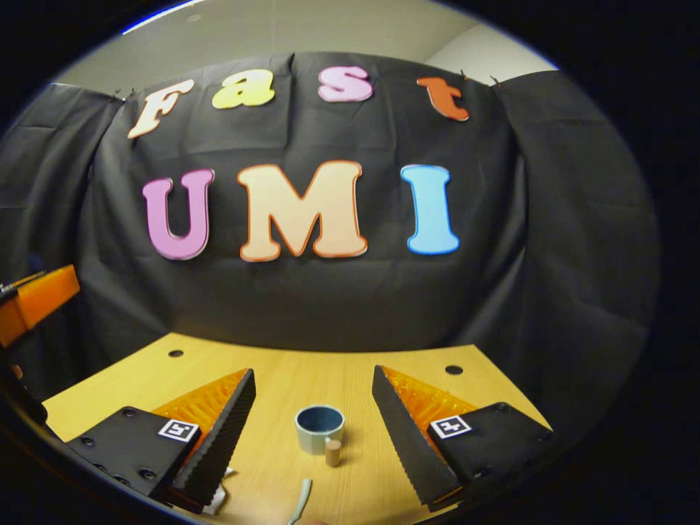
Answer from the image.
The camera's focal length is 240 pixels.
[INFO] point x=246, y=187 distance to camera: 60.0 cm
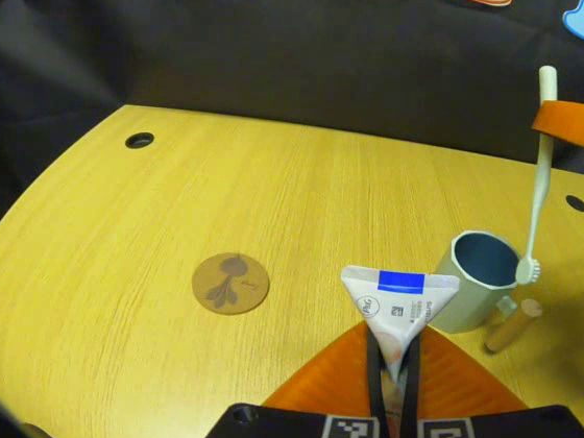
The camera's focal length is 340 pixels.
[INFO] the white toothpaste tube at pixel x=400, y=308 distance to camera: 12.4 cm
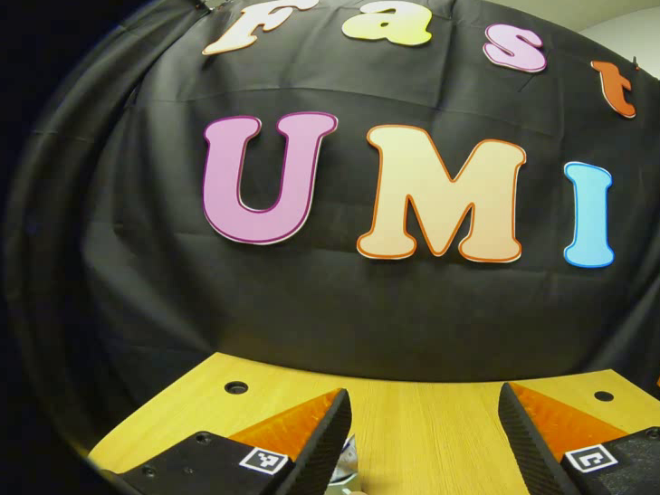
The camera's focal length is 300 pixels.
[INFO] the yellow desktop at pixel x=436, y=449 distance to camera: 34.6 cm
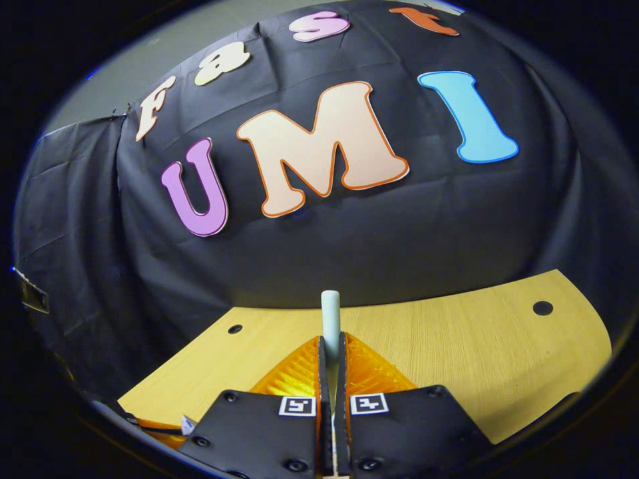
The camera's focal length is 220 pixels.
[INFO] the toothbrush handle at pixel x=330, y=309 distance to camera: 13.6 cm
